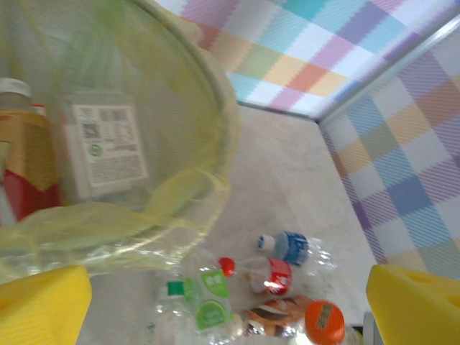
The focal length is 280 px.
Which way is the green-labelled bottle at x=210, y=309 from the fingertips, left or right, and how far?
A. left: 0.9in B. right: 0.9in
A
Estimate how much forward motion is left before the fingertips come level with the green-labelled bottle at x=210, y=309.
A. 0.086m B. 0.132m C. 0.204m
C
